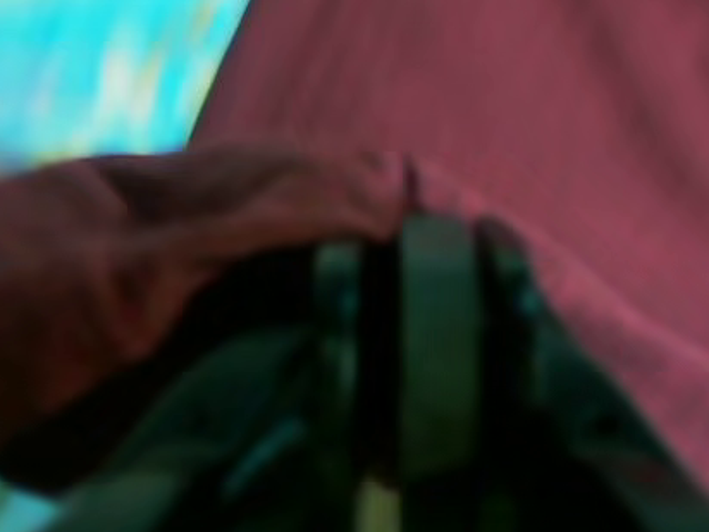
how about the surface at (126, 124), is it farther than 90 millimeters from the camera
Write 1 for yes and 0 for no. 1
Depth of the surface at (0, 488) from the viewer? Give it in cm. ~17.9 centimeters
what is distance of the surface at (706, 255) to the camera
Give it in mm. ~261 millimeters
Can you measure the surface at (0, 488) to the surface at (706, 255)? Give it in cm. ~19.2 centimeters
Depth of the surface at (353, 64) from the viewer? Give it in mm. ~227 millimeters
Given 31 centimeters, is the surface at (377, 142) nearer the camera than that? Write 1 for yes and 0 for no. 1
